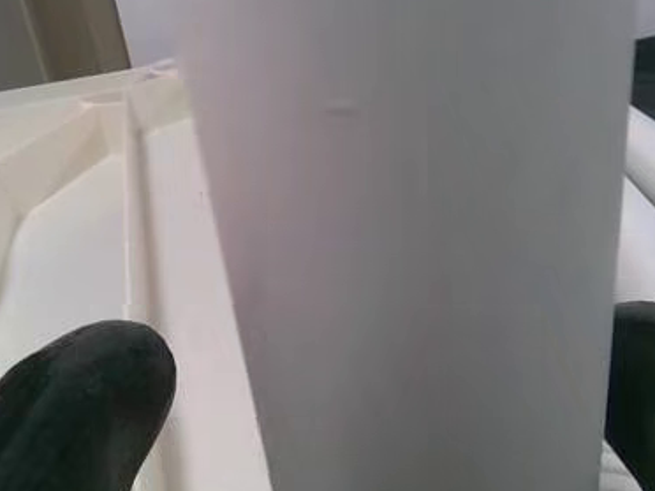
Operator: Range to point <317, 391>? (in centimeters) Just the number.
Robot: 6.7
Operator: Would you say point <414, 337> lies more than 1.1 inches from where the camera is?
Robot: yes
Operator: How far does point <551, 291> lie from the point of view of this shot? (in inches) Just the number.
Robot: 2.4
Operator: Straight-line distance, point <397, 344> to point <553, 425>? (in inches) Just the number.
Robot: 0.7
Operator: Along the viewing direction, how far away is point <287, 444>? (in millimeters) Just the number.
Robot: 74
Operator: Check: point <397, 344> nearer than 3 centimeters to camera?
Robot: no
